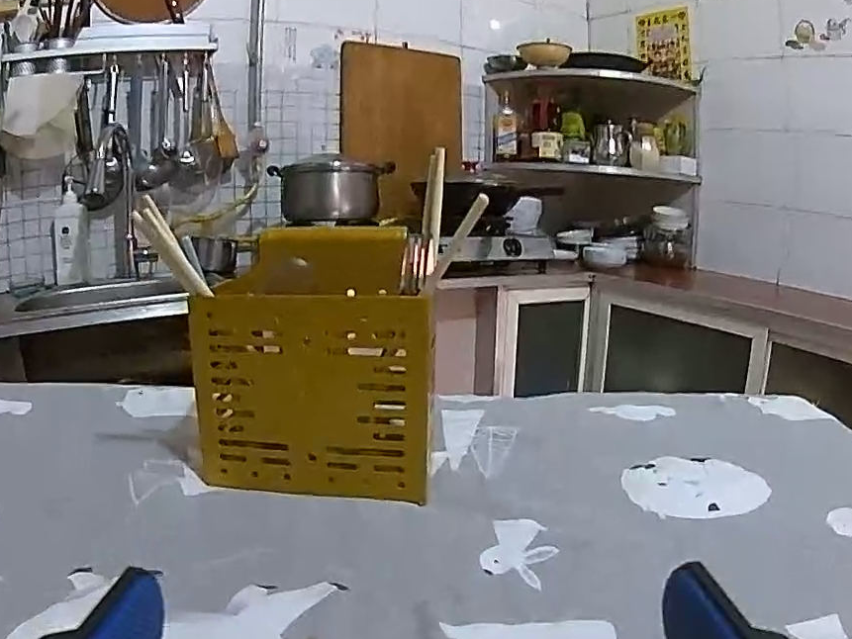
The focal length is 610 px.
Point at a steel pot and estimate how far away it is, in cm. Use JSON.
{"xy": [329, 190], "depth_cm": 137.2}
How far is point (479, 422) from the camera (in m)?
0.49
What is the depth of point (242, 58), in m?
1.52
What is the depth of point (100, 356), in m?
1.11
